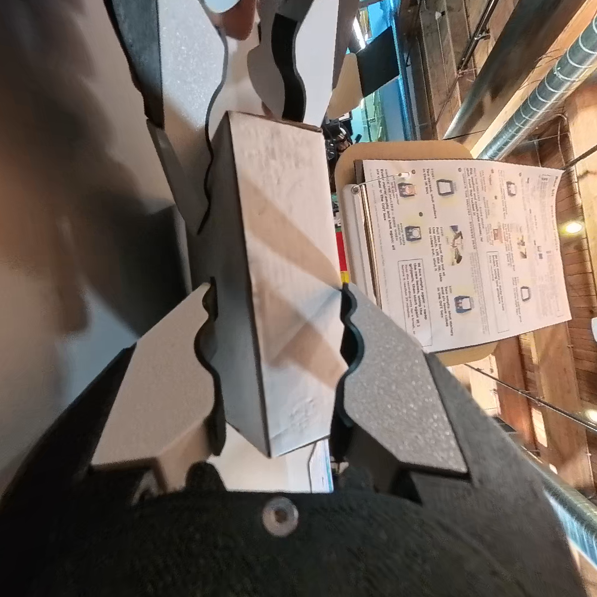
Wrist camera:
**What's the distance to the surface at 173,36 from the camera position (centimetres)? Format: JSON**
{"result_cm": 10.6}

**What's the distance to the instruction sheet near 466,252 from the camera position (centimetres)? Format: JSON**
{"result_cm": 47.6}

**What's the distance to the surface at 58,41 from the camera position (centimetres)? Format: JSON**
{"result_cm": 13.5}

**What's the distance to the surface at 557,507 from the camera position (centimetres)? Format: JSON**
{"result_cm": 321.3}

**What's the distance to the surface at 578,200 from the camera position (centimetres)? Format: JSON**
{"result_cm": 361.8}

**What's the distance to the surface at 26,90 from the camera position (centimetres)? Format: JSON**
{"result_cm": 11.6}

